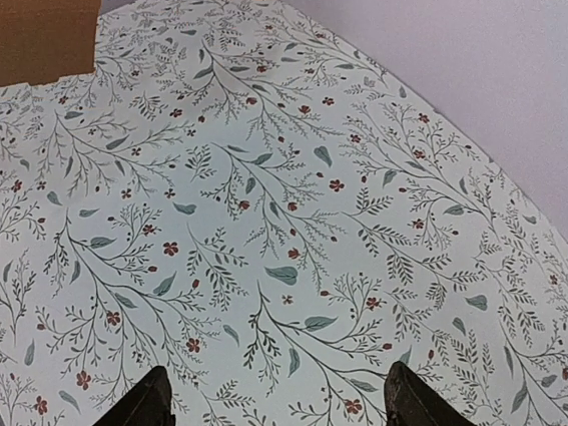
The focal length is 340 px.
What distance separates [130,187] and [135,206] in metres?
0.03

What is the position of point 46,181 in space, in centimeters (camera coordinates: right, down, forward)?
(-31.1, -4.0, 37.3)

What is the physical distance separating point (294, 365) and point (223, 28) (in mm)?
542

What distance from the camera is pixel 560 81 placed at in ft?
0.96

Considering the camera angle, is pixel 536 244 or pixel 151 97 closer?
pixel 536 244

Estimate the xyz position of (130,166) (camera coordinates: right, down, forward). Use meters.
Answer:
(-0.189, -0.057, 0.392)

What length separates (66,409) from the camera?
25.4cm

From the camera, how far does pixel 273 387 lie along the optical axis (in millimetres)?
289

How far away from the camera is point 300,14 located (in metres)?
0.58

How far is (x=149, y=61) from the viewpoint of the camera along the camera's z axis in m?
0.49

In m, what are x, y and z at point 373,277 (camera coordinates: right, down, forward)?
(0.094, 0.067, 0.347)

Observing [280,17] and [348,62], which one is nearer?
[348,62]

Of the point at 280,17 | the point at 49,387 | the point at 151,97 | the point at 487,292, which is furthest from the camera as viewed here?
the point at 280,17

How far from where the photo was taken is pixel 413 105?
0.48m

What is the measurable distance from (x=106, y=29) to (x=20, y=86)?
202 millimetres

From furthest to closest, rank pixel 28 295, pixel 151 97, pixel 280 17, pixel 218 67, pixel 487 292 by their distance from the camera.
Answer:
pixel 280 17
pixel 218 67
pixel 151 97
pixel 487 292
pixel 28 295

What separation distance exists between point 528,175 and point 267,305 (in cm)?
39.7

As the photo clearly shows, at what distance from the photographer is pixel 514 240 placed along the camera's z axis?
380mm

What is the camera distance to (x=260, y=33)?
1.772ft

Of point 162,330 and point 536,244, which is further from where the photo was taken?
point 536,244

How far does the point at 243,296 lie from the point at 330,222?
12.4 centimetres

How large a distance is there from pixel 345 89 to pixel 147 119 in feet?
0.94

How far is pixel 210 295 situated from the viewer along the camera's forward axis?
0.33m
